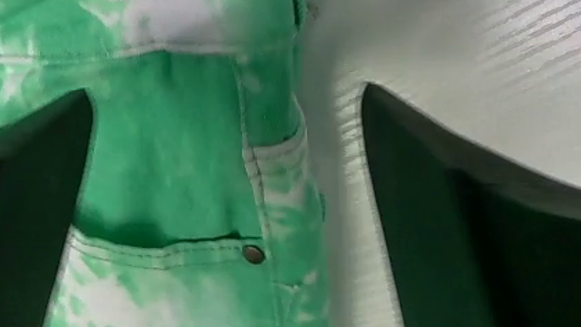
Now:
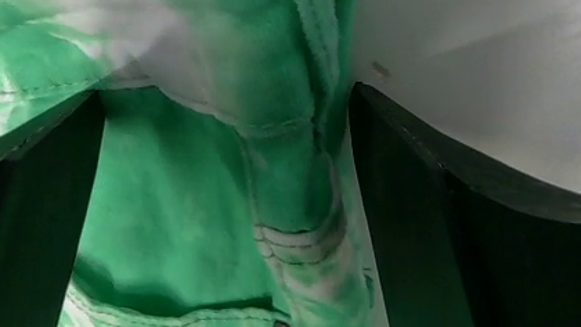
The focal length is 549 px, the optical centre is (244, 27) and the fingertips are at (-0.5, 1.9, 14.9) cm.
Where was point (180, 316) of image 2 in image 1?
[163, 247]
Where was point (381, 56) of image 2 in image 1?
out of view
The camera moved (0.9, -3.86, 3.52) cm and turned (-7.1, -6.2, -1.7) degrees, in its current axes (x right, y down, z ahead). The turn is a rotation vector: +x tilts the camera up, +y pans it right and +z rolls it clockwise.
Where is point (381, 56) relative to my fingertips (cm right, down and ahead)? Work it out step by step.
Same point in image 1: out of view, so can't triangulate
Depth by eye ≈ 14.4 cm
Right of the camera = (x - centre x) · depth / focal length = (381 - 244) · 14.4 / 549 = 3.6 cm
Down from the camera = (y - centre y) · depth / focal length = (56 - 27) · 14.4 / 549 = 0.8 cm
Offset = (right, down, depth) - fingertips = (3.6, 0.8, 14.4) - (-0.5, 1.9, 14.9) = (4.1, -1.1, -0.5) cm
Between the fingers? maybe
